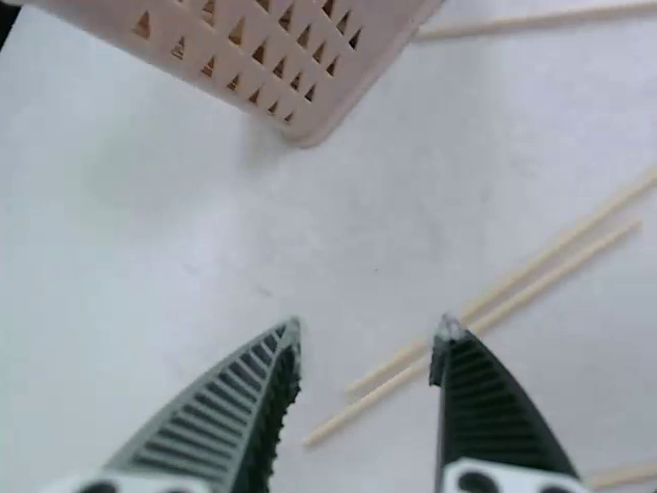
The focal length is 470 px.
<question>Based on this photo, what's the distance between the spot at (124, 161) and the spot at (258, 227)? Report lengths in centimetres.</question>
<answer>Just about 10 cm.</answer>
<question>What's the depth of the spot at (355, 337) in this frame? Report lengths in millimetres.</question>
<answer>Looks like 237 mm.</answer>
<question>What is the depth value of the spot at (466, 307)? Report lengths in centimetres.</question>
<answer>The camera is 22 cm from the spot at (466, 307).</answer>
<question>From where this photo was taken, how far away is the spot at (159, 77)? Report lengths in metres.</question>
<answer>0.27 m or so.</answer>
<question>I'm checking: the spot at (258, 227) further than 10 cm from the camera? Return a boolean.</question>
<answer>true</answer>
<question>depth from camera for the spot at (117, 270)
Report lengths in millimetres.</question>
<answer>That's 290 mm.</answer>
